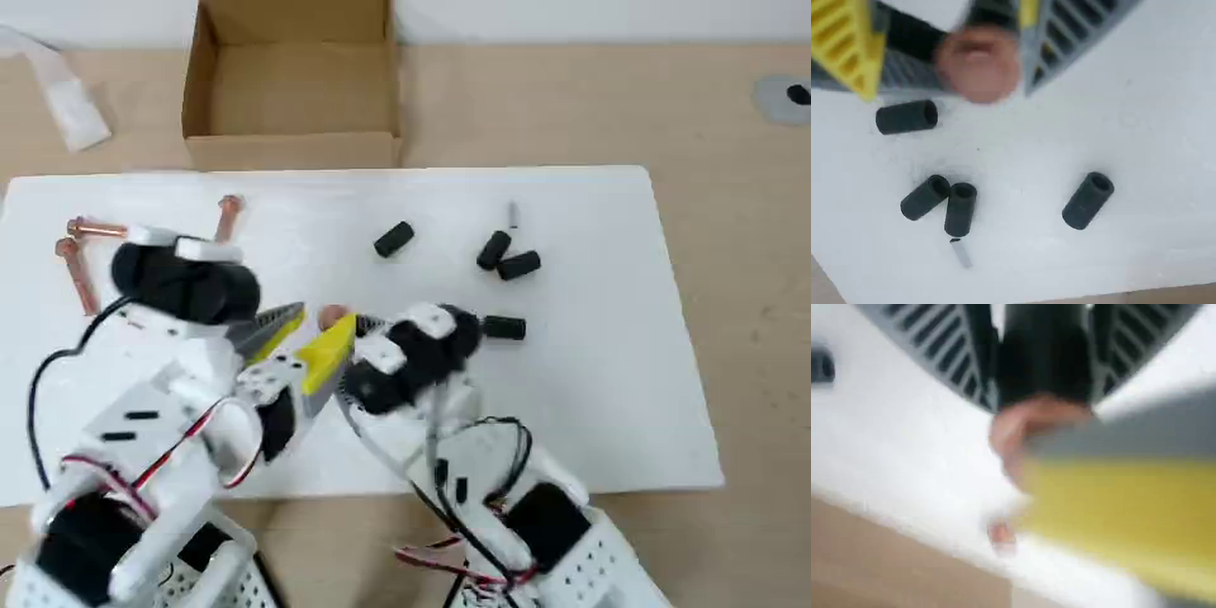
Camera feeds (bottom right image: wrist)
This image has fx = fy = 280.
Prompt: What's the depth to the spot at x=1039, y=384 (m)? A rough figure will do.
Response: That's 0.08 m.

